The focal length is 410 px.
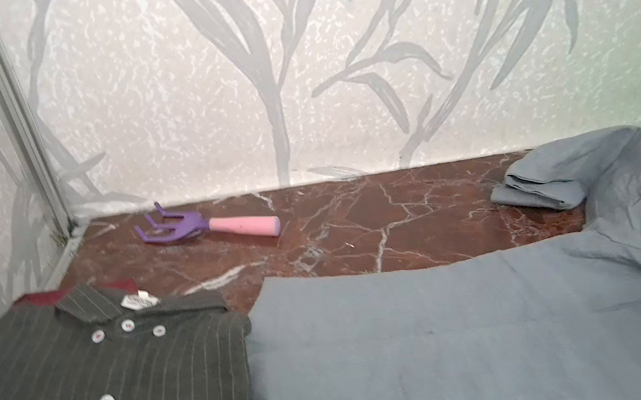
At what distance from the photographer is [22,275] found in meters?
0.53

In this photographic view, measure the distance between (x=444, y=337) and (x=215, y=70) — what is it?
44.4 centimetres

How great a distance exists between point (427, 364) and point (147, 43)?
515 millimetres

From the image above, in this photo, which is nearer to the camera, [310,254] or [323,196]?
[310,254]

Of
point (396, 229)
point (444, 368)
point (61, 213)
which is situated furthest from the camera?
point (61, 213)

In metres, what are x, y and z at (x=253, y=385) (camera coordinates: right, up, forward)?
(-0.061, -0.154, 0.357)

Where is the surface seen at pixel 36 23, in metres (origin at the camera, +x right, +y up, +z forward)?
(-0.395, 0.232, 0.500)

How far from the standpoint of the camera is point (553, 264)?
498 mm

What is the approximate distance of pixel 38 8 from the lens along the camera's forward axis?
494mm

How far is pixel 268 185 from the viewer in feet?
2.30

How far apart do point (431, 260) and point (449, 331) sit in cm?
10.3

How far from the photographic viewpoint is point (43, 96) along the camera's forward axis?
1.796 ft

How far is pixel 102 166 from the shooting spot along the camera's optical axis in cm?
62.1

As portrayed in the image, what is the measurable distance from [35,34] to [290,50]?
365 mm

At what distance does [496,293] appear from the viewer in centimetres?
46.9

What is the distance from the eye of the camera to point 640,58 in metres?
0.73

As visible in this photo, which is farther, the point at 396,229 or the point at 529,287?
the point at 396,229

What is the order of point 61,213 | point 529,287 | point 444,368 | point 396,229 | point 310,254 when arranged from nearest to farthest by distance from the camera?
point 444,368 → point 529,287 → point 310,254 → point 396,229 → point 61,213

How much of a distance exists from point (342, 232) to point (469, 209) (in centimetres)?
17.3

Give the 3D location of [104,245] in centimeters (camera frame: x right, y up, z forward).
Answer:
(-32.4, -6.4, 55.9)

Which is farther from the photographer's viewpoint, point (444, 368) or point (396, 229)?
point (396, 229)

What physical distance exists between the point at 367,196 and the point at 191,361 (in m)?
0.38

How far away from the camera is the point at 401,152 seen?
0.72 metres
